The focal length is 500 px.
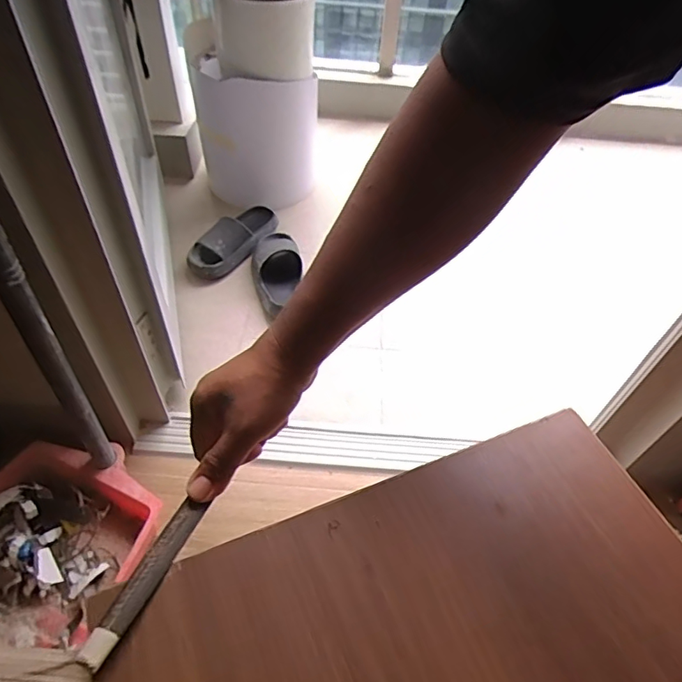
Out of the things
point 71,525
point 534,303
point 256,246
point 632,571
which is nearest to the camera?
point 632,571

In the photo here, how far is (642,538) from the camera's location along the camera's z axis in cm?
35.0

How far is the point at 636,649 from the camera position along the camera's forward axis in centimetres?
30.8

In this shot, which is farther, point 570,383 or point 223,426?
point 570,383

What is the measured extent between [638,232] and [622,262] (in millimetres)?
114

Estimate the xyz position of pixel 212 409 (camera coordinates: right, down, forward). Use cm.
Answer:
(-9.2, 4.9, 36.1)

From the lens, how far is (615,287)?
6.107ft

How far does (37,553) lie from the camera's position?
0.65m

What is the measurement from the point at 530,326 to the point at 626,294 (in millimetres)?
356

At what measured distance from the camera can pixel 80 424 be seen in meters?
0.65

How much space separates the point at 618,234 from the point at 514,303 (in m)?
0.42

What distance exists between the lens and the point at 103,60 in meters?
1.26

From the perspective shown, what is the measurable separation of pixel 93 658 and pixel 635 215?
198.1 cm

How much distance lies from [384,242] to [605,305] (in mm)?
1809

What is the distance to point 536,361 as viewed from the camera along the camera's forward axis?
1.99 m

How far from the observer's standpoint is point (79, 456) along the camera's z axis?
29.47 inches

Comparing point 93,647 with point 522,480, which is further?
point 522,480

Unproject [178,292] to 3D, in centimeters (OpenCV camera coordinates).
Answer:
(-35.0, -10.4, 108.5)

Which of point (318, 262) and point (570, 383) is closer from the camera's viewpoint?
point (318, 262)

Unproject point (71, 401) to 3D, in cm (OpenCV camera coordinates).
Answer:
(-33.2, 7.5, 62.2)

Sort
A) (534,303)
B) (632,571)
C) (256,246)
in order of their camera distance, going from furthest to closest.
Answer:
1. (534,303)
2. (256,246)
3. (632,571)

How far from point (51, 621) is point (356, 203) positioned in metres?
0.65

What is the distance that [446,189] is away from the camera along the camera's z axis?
328 millimetres
